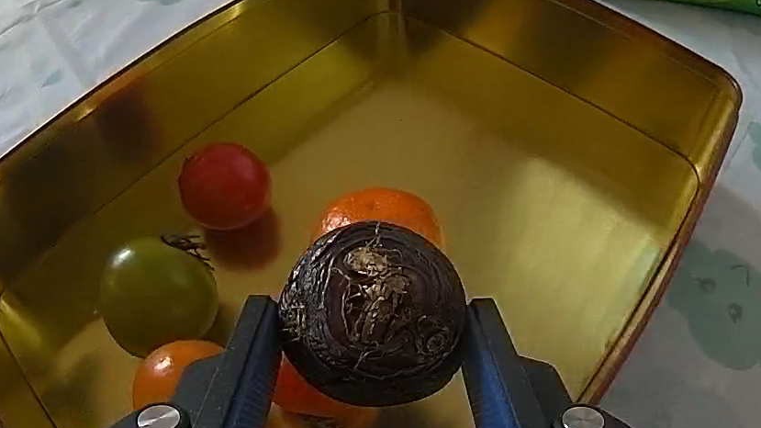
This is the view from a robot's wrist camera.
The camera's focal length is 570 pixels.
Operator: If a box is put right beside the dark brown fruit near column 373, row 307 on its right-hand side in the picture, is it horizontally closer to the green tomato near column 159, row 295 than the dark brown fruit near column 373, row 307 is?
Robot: no
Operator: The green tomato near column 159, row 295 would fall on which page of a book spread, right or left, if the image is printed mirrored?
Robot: right
